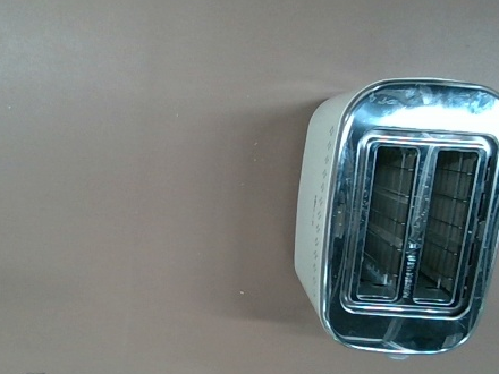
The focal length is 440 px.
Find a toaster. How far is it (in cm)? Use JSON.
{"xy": [406, 160], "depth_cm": 39.8}
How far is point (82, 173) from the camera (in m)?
0.564
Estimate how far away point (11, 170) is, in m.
0.566
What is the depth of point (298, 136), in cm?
54.7
